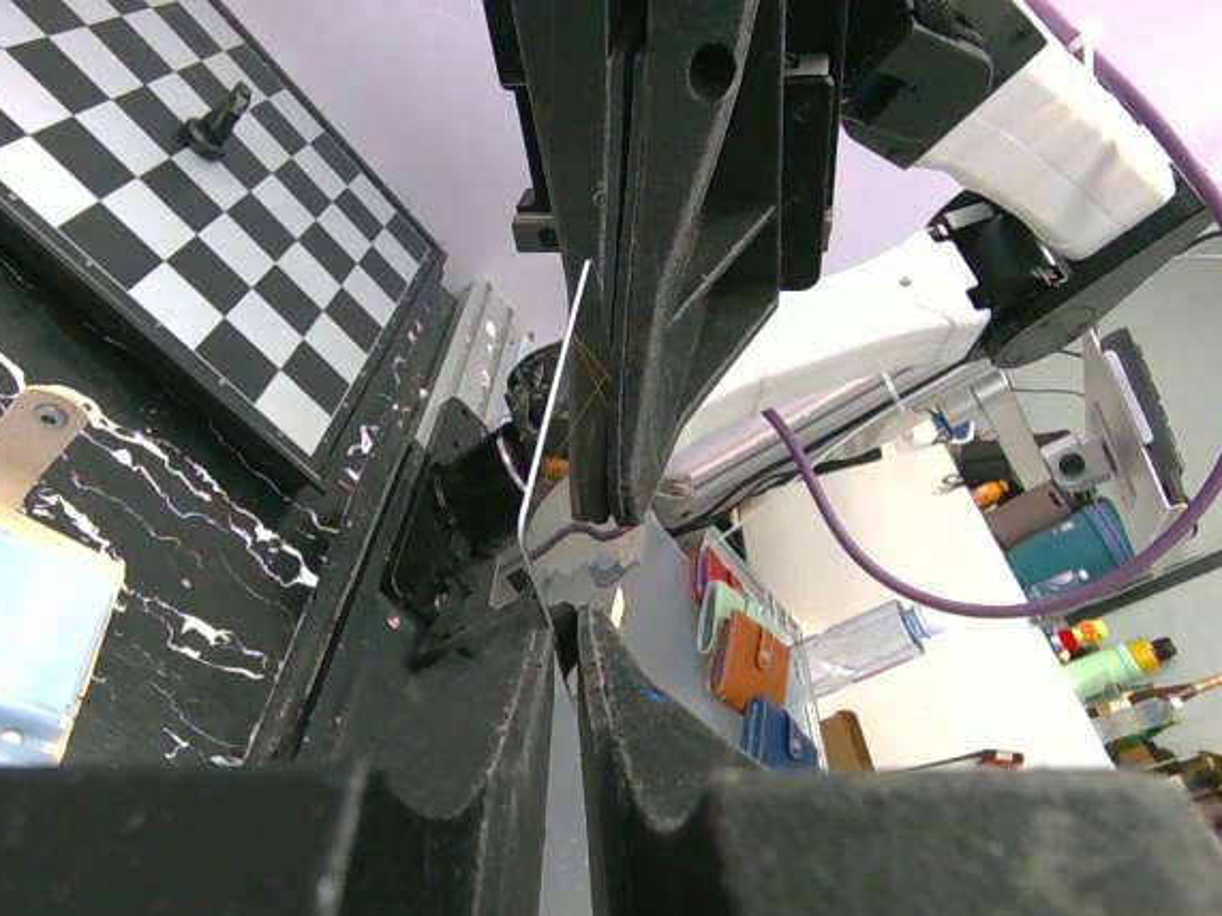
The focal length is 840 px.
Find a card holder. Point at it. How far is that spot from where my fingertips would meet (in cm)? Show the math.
Where the fingertips would meet: at (562, 623), depth: about 14.9 cm
Card holder: at (747, 664), depth: about 74.4 cm
Ahead = object depth - fingertip depth = 74.4 - 14.9 = 59.5 cm
Right of the fingertips: about 15.7 cm
Down from the fingertips: about 10.9 cm
Straight-line distance = sqrt(ahead^2 + right^2 + down^2) = sqrt(59.5^2 + 15.7^2 + 10.9^2) = 62.5 cm
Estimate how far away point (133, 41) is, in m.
0.457
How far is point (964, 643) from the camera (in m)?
2.606
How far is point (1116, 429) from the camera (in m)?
0.707
